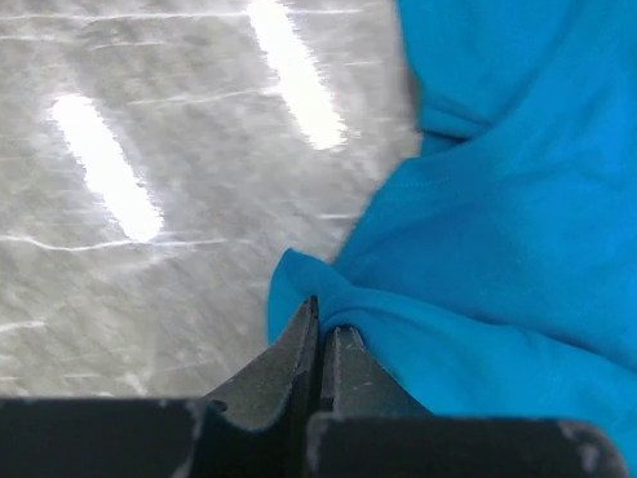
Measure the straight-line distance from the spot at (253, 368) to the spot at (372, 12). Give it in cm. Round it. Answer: 21 cm
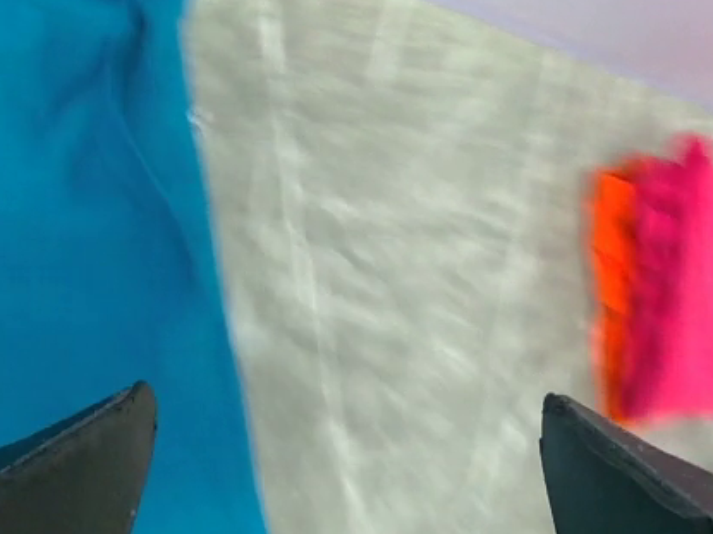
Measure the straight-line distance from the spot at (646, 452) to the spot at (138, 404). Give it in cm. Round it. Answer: 10 cm
